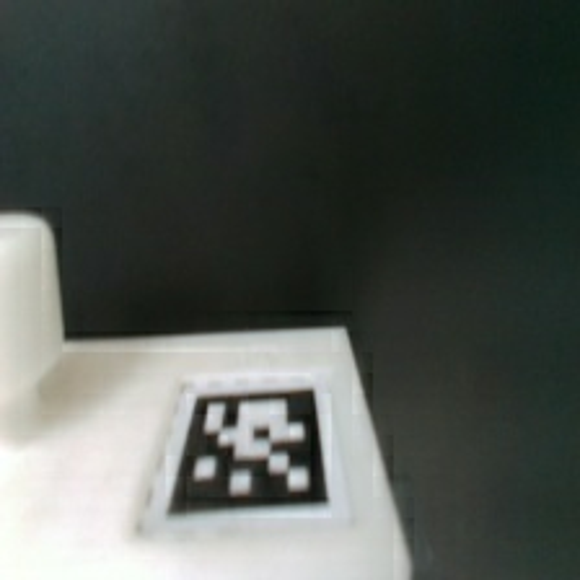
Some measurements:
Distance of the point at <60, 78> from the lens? That's 8.8 cm.
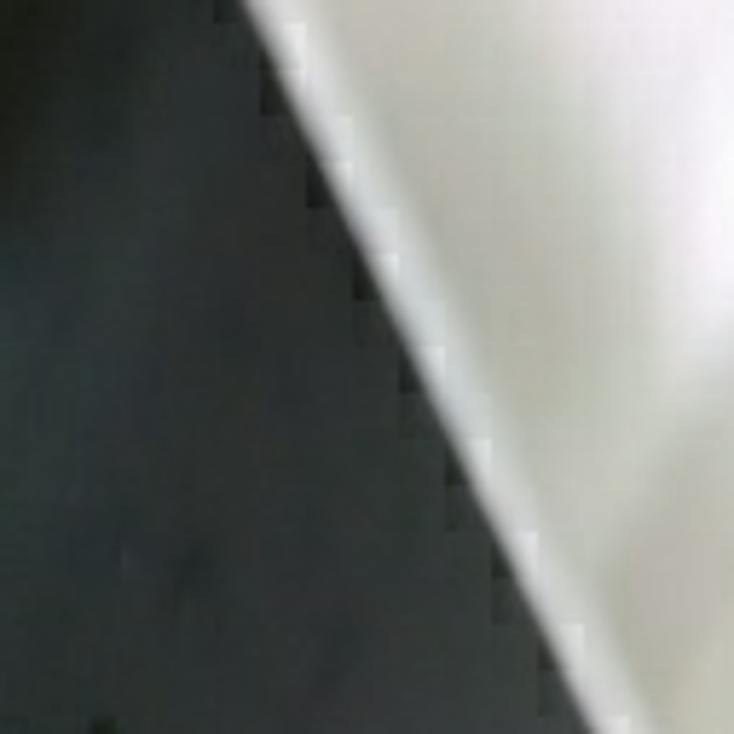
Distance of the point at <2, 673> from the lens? That's 23.2 cm.
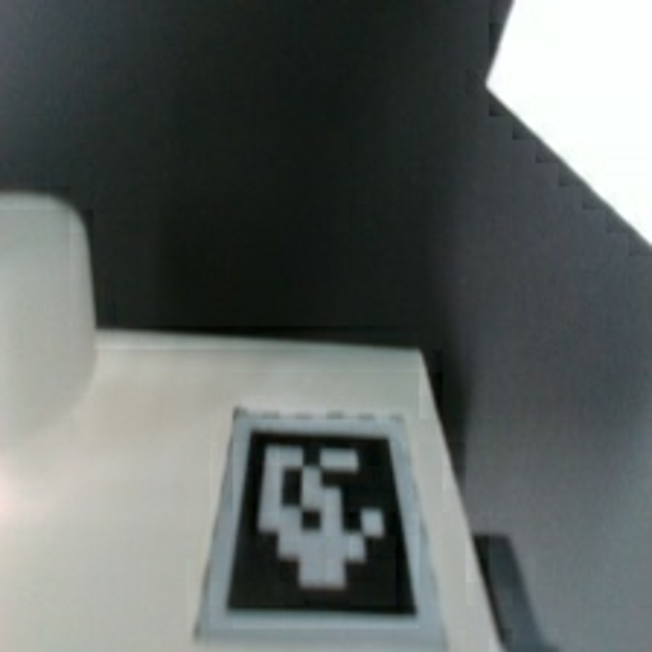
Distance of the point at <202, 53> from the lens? That's 7.1 cm.
